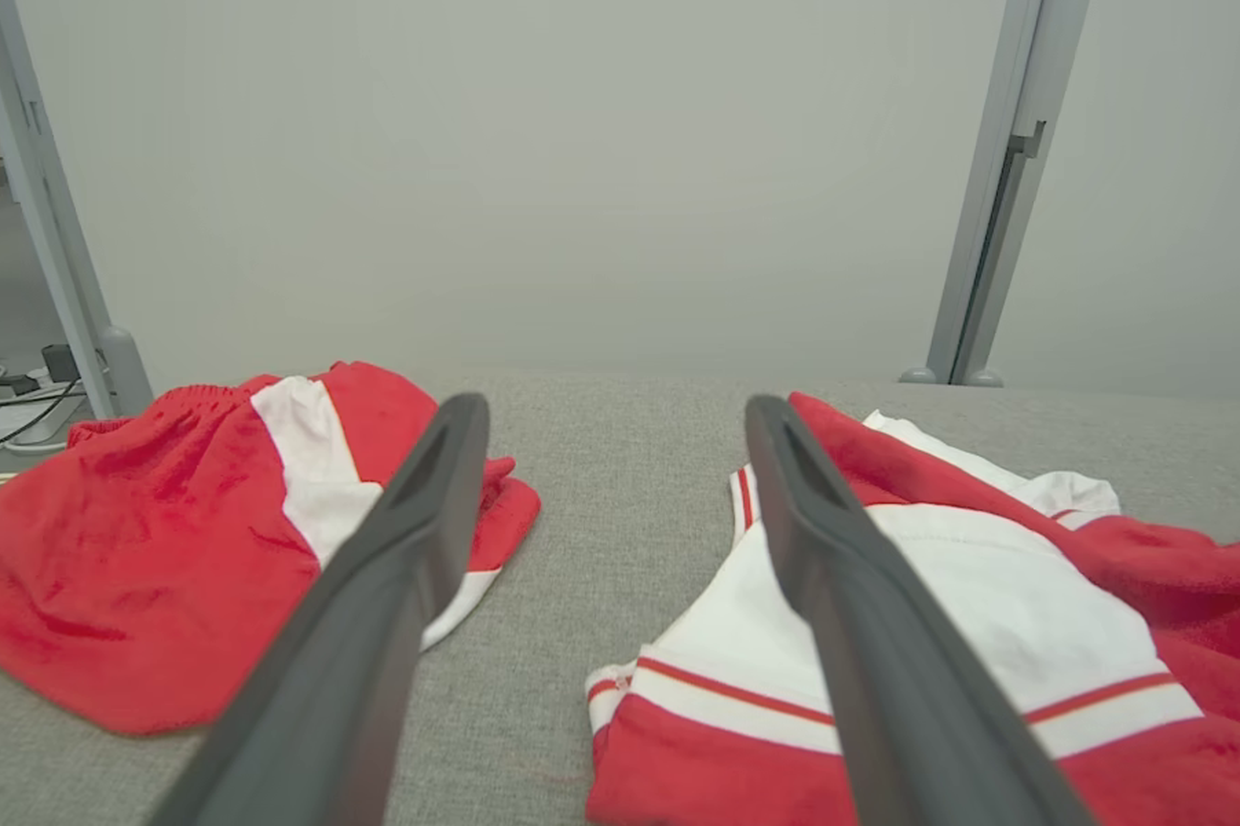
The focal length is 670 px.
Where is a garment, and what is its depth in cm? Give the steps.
Pixel: (120, 578)
Opposite edges: (38, 690), (267, 378)
Span in the image = √((267 - 38)² + (690 - 378)²) = 387 px
Physical span ≈ 14.6 cm
Depth = focal length · physical span / span in the image = 670 · 14.6 / 387 = 25.3 cm
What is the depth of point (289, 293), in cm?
75.4
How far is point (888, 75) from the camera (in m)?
0.603
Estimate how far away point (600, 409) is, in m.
0.400
